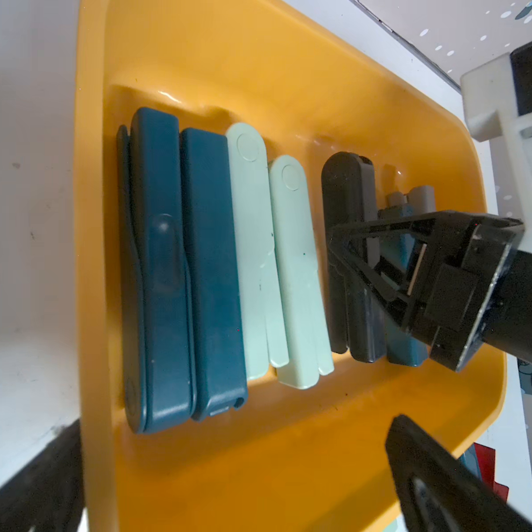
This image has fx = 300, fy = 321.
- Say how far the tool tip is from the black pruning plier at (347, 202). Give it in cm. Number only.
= 17.5
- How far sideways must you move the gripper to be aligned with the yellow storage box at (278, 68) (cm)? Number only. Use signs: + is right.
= +2.2
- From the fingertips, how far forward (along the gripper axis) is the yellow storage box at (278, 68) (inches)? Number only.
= 5.6
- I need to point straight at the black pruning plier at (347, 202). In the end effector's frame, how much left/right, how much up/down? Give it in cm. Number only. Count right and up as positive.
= [+7.9, +2.3]
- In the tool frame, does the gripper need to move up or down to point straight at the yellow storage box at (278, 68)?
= up
